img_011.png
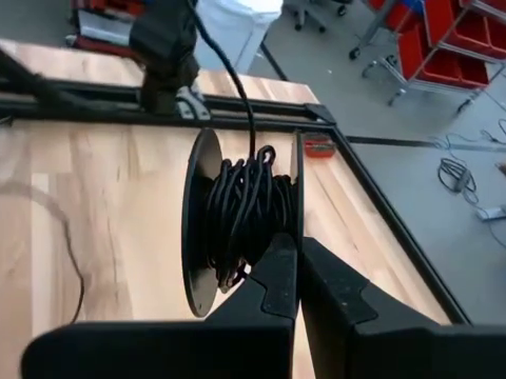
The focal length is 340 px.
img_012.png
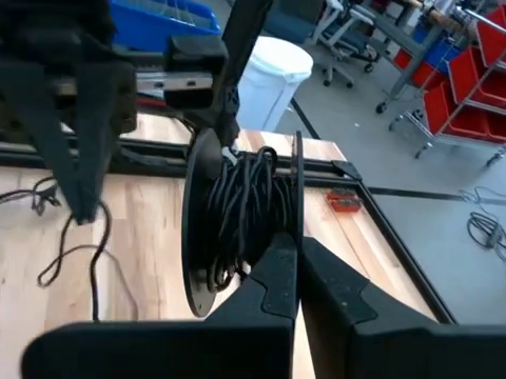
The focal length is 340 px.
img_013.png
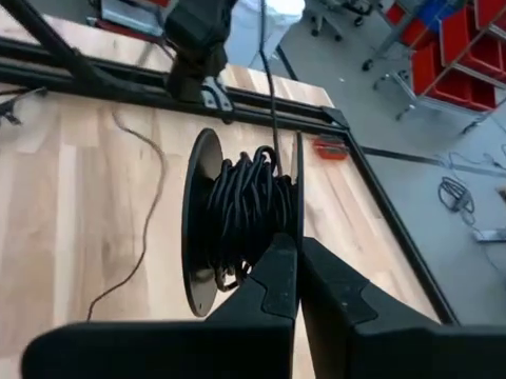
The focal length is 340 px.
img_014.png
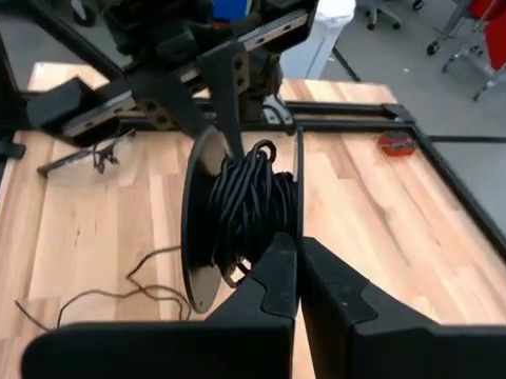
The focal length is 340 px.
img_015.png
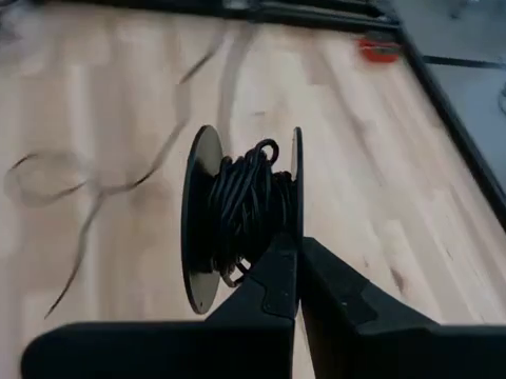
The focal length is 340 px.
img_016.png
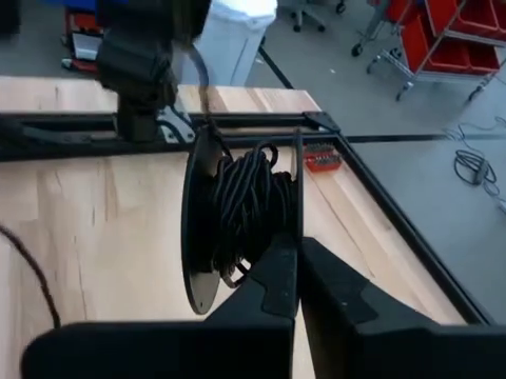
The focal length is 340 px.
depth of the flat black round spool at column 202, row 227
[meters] 0.12 m.
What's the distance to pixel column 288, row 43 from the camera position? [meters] 3.01 m.
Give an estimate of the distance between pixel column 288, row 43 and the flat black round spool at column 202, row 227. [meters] 3.19 m.
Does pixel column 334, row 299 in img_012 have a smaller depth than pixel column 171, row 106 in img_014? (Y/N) Y.
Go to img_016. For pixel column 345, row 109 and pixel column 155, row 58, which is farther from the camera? Pixel column 345, row 109.
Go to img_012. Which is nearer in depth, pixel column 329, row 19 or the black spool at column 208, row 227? The black spool at column 208, row 227.
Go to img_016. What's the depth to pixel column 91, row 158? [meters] 0.47 m.
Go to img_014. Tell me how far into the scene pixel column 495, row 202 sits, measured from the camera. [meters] 1.91 m.
